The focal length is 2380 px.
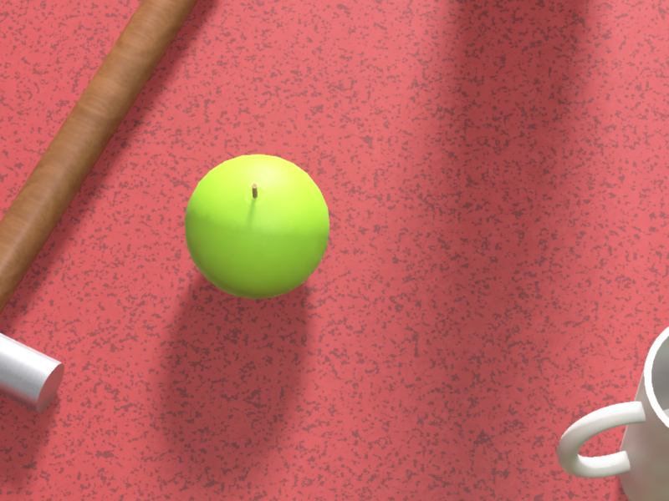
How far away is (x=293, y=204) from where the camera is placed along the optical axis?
45.16 inches

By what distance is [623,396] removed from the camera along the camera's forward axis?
1.170 metres

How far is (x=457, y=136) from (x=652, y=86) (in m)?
0.108

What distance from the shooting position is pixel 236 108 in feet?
4.073

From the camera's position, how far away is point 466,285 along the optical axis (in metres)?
1.197

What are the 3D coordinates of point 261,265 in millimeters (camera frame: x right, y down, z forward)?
(-35, 7, 1145)

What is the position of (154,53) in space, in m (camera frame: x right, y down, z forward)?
(-0.093, -0.103, 1.233)

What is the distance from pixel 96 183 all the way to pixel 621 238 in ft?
0.886

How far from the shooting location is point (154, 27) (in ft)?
4.051

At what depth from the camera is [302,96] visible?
1245mm

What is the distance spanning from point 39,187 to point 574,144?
0.276m

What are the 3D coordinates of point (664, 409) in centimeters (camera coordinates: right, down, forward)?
(16.1, 7.8, 116.2)

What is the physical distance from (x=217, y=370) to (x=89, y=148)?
133 millimetres

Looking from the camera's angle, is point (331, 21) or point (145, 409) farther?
point (331, 21)

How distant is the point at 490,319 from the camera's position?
1188mm

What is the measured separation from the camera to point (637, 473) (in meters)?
1.115

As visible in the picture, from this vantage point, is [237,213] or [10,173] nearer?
[237,213]

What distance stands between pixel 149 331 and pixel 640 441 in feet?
0.840

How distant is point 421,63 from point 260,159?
134mm

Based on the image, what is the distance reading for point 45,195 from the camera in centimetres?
119.1
